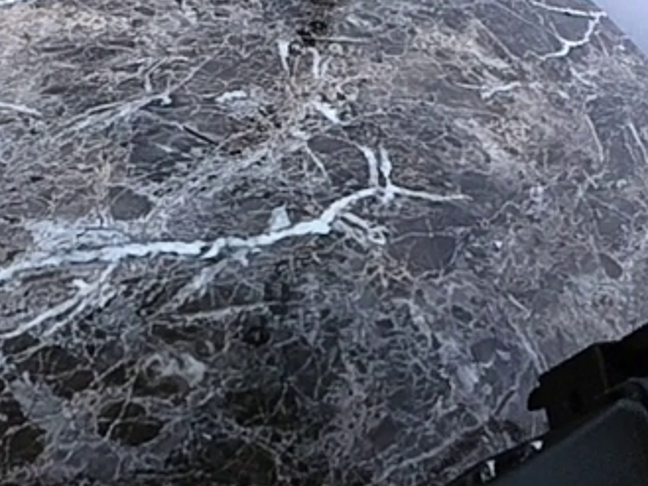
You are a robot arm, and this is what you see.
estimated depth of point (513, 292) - 30 cm
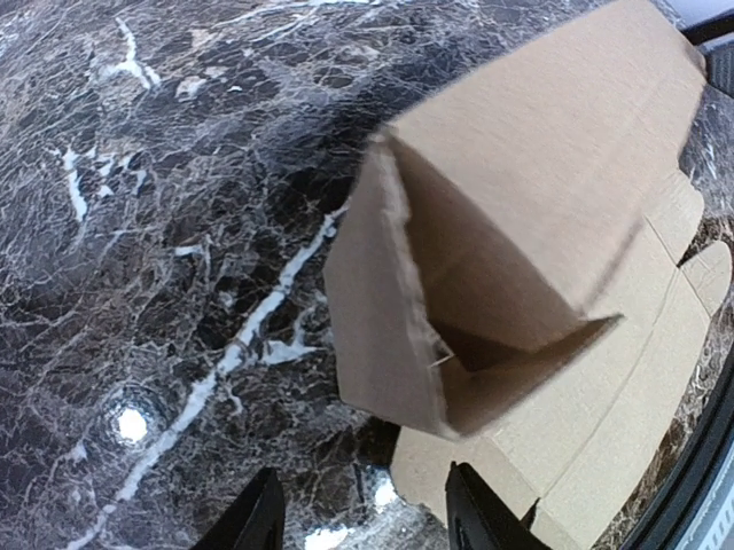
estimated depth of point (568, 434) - 16 cm
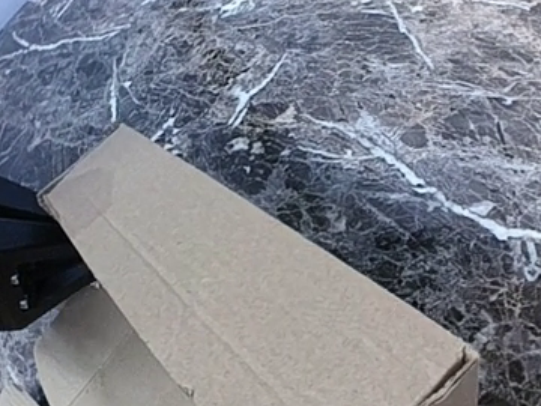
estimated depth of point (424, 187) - 26 cm
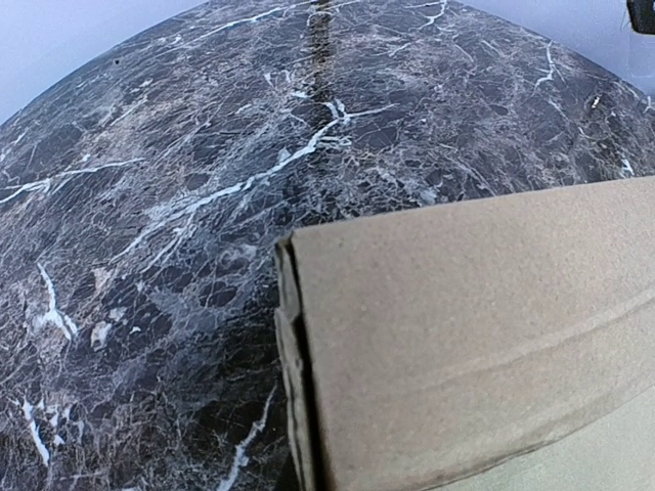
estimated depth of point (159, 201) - 21 cm
